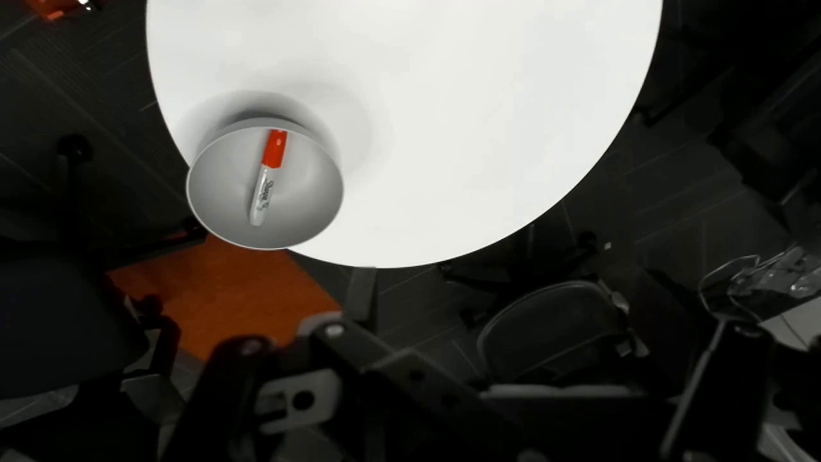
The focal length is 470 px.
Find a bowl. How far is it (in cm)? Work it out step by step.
Location: (301, 217)
Endpoints: (206, 228), (319, 144)
Apparent size = sqrt((319 - 206)^2 + (228 - 144)^2) = 141 px
Actual size ≈ 16.5 cm
Distance from the camera = focal length * actual size / apparent size = 470 * 16.5 / 141 = 55.0 cm
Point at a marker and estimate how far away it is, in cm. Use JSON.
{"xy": [267, 177], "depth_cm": 55.9}
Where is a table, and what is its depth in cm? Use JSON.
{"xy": [481, 142], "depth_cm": 63.0}
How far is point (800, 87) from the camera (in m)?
0.912
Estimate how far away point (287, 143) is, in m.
0.566
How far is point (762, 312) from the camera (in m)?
2.654
